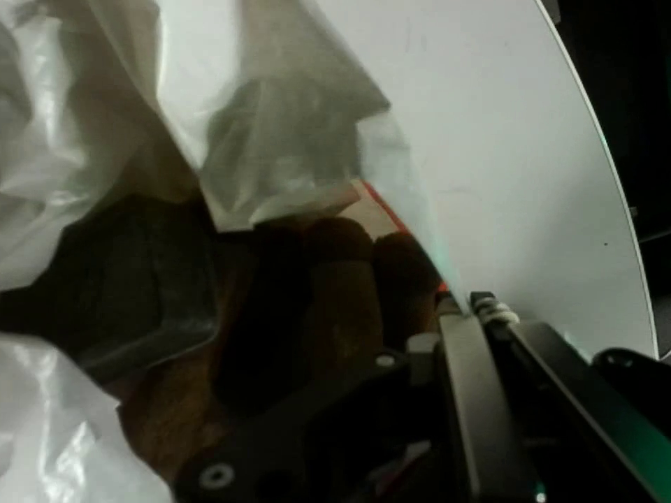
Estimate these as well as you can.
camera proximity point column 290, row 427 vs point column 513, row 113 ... point column 290, row 427
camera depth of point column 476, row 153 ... 0.216 m
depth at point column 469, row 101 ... 0.212 m
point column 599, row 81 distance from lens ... 0.311 m
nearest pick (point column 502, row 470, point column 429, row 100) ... point column 502, row 470
